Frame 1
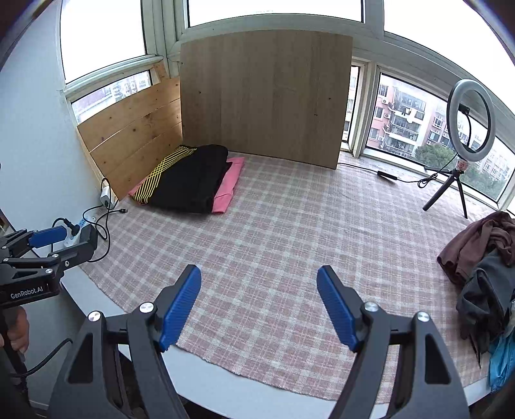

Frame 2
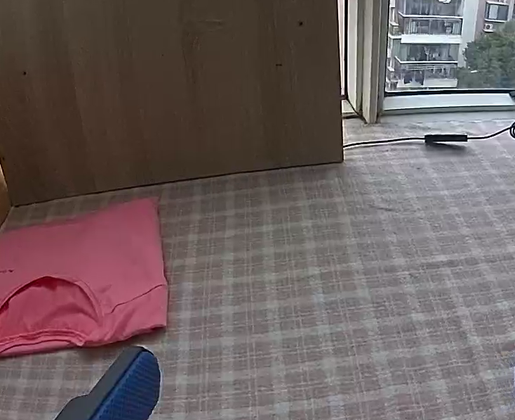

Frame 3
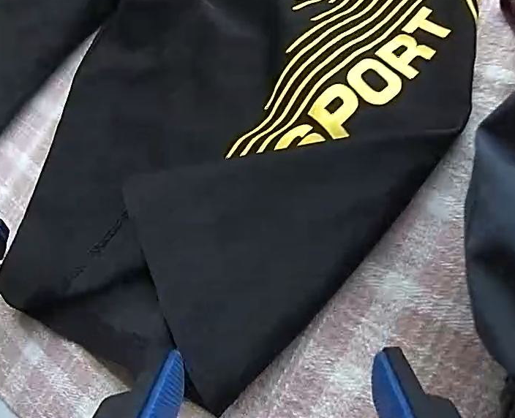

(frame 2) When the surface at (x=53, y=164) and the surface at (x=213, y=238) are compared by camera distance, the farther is the surface at (x=53, y=164).
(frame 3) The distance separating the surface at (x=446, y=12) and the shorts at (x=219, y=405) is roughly 208 millimetres.
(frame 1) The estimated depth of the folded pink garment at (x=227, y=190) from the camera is 465 millimetres.
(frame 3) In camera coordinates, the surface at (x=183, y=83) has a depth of 227 millimetres.
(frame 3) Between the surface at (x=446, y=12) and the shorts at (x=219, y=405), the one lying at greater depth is the surface at (x=446, y=12).
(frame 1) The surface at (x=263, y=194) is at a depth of 476 millimetres.
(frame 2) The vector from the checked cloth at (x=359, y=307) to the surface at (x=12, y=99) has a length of 571 millimetres.
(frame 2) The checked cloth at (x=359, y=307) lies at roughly 420 millimetres from the camera.
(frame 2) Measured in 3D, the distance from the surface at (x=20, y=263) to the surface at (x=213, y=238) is 270 millimetres.
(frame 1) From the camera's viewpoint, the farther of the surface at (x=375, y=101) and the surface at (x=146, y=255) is the surface at (x=375, y=101).
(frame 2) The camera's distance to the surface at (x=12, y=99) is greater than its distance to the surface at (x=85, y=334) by 146 millimetres.
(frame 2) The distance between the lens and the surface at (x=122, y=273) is 477 millimetres.
